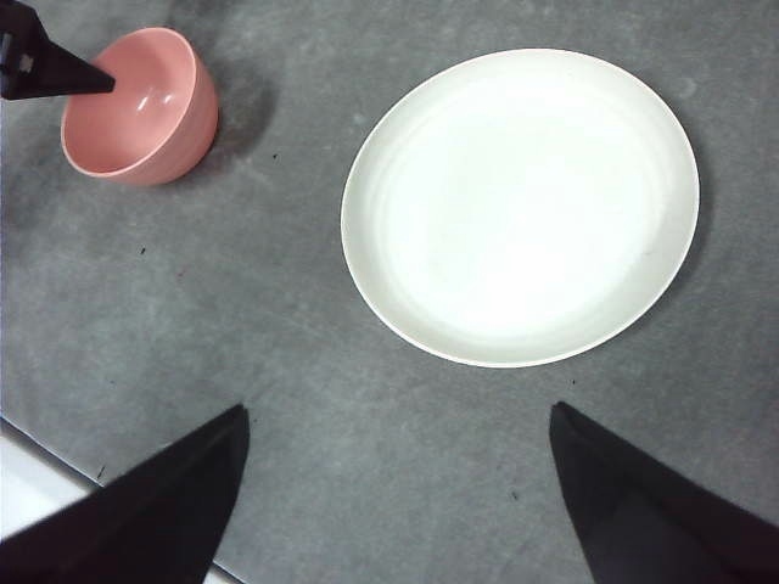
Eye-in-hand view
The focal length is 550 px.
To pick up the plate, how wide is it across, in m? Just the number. 0.203
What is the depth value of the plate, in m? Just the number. 0.338
